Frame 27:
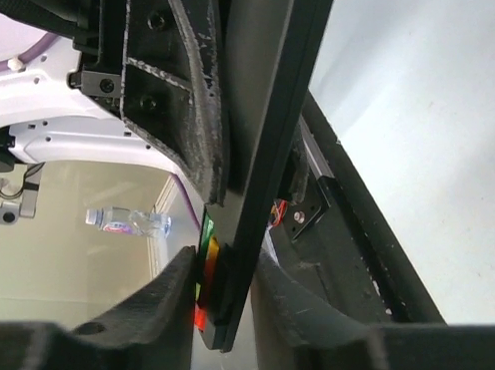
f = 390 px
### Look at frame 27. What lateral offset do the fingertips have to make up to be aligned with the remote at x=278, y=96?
Right by 1.2 centimeters

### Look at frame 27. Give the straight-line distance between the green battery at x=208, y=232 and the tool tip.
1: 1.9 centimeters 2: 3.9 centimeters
1

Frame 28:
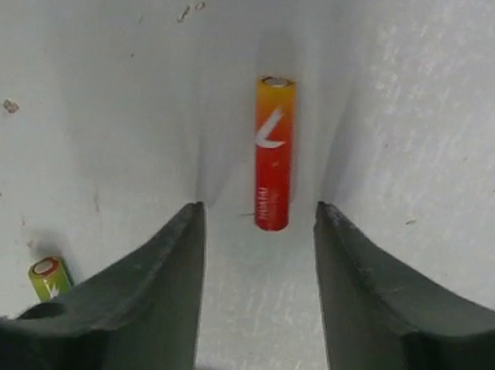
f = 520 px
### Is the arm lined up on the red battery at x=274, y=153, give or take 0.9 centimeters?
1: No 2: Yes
1

